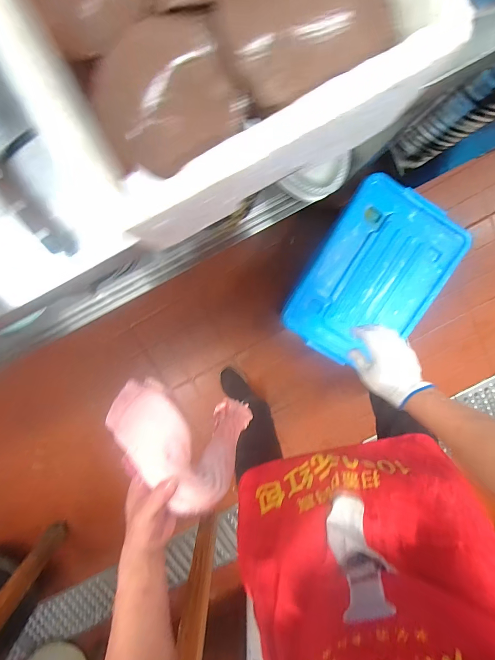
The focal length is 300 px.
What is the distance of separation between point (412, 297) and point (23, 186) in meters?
0.898

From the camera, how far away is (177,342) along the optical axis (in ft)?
3.969

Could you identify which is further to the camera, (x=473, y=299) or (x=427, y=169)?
(x=473, y=299)

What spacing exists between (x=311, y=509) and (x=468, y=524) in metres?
0.248

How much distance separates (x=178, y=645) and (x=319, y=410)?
825mm

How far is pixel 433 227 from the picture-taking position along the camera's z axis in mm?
818

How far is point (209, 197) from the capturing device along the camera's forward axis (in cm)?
24.4

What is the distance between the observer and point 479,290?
1.132 metres

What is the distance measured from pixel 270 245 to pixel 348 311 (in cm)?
40.0

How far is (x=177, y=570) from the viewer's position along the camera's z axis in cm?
131.2

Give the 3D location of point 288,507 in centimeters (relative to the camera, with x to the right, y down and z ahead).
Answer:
(8.0, 34.6, 58.0)

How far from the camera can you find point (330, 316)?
85.5cm

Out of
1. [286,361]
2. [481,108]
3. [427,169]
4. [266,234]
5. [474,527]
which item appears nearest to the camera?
[474,527]

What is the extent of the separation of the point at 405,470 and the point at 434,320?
79.7 cm

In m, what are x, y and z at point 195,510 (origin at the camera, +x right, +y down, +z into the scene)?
(-0.073, 0.255, 0.419)

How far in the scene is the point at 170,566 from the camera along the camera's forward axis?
130.2 centimetres

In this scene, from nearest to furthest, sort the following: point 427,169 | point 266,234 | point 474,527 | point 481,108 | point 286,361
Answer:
point 474,527, point 481,108, point 427,169, point 266,234, point 286,361

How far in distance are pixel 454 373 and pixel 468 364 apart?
0.210ft

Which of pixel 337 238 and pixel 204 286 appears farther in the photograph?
pixel 204 286

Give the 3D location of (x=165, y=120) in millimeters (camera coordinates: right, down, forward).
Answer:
(-71, -181, 257)

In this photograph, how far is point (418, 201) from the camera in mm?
804

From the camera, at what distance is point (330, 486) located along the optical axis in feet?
1.837

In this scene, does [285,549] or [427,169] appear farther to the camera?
[427,169]
